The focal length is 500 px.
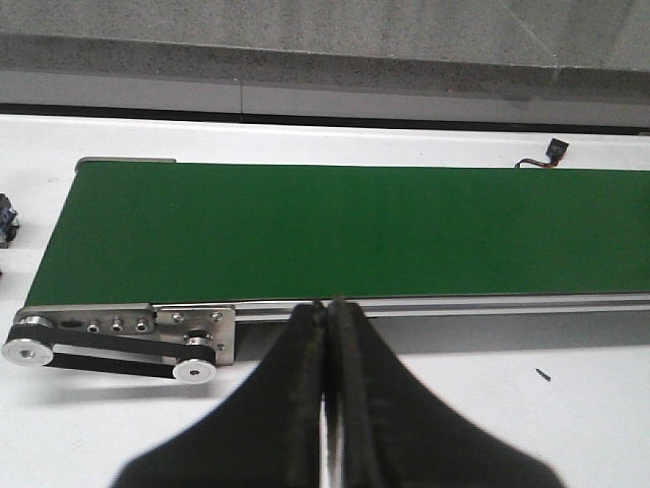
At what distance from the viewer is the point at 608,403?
14.99 inches

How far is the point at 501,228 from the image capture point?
40.9 centimetres

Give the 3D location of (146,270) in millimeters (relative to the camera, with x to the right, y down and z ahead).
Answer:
(-122, 34, 339)

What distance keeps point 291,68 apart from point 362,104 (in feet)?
0.343

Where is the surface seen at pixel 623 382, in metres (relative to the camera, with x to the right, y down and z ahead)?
(0.234, 0.127, 0.396)

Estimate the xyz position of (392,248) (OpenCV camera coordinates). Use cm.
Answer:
(5.1, 2.1, 37.9)

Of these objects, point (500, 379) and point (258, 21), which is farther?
point (258, 21)

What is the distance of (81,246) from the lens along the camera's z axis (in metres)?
0.349

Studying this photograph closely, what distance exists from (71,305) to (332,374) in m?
0.262

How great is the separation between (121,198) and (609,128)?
2.082ft

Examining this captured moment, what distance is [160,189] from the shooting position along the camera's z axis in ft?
1.314

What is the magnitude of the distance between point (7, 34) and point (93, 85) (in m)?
0.092

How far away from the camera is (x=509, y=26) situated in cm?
67.4

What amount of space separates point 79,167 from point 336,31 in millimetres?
340

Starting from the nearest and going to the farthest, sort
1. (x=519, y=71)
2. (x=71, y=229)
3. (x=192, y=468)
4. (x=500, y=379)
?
(x=192, y=468) → (x=71, y=229) → (x=500, y=379) → (x=519, y=71)

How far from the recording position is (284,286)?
1.121 ft

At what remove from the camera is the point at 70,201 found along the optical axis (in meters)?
0.381

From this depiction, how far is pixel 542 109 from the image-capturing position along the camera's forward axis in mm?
654

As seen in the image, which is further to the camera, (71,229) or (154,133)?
(154,133)

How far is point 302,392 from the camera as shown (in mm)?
75

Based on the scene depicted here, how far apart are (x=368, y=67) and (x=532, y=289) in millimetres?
321

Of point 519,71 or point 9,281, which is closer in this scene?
point 9,281

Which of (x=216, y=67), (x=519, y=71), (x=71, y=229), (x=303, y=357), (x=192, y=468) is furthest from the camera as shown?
(x=519, y=71)
